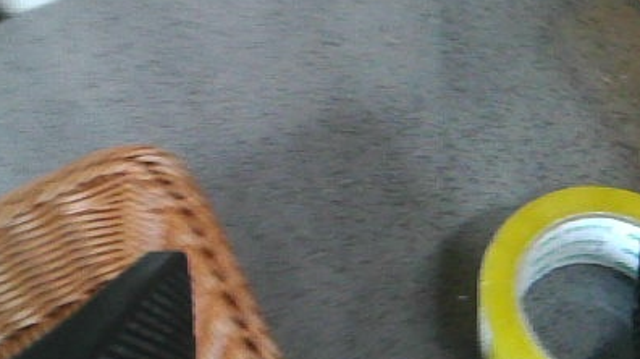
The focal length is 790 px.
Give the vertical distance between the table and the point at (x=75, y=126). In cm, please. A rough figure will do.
0 centimetres

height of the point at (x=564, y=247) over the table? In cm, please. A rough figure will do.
3 centimetres

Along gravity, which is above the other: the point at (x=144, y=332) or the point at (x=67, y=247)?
the point at (x=144, y=332)

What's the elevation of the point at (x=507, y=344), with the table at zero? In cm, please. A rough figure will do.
6 centimetres

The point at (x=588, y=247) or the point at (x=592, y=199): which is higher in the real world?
the point at (x=592, y=199)

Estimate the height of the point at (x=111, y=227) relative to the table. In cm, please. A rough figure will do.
4 centimetres

